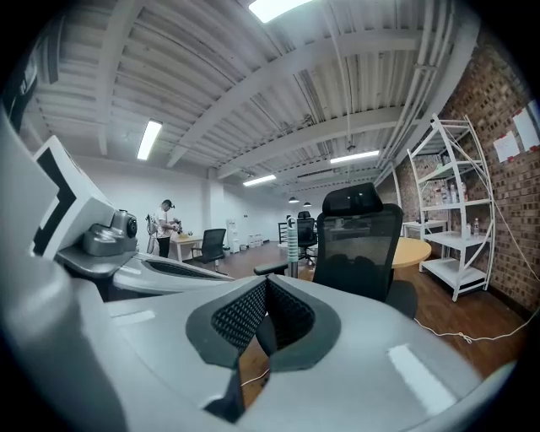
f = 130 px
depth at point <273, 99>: 1.64m
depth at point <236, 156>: 3.36m
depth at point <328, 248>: 0.71m
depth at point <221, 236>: 2.26m
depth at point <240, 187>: 4.95m
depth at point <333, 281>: 0.62m
